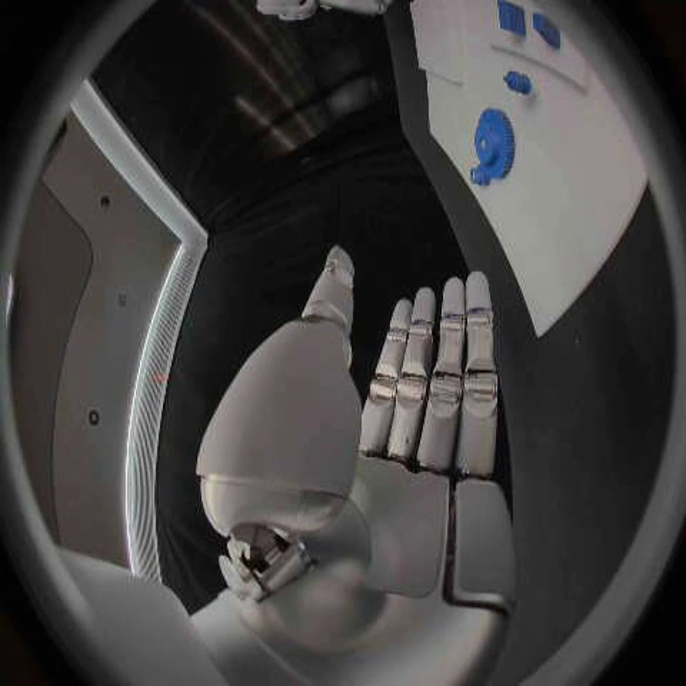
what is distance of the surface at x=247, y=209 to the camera 1.412 m
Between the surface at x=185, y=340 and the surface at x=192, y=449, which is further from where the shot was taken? The surface at x=185, y=340
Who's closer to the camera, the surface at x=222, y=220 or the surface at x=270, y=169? The surface at x=270, y=169
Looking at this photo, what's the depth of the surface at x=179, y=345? 1.209 m
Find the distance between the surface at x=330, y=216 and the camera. 0.937 m
